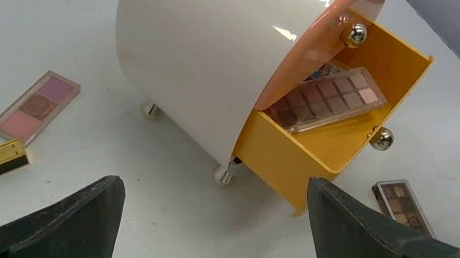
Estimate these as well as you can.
Taking its longest dimension, the pink palette at column 45, row 99 measures about 10.5 cm.
Of the shiny metallic ball knob at column 353, row 36 and the rose-gold eyeshadow palette at column 333, row 98, the camera is farther from the rose-gold eyeshadow palette.
The distance from the camera to the pink palette at column 45, row 99 is 45.9 cm.
